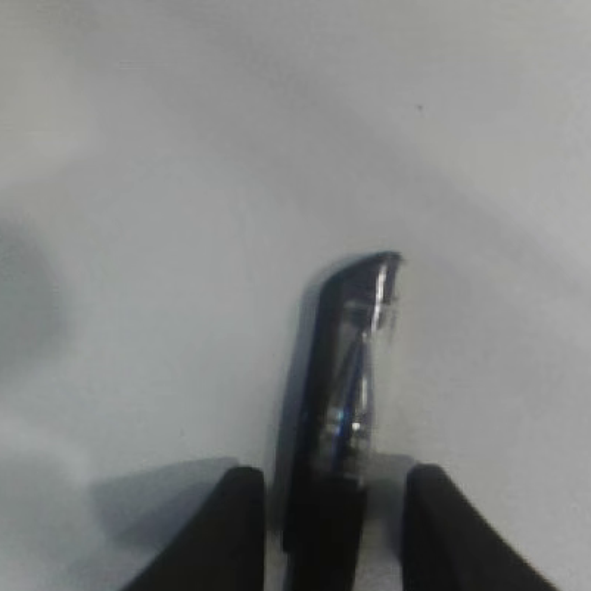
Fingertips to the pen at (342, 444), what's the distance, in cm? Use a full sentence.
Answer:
Right now, the pen at (342, 444) is 1.4 centimetres from the gripper tips.
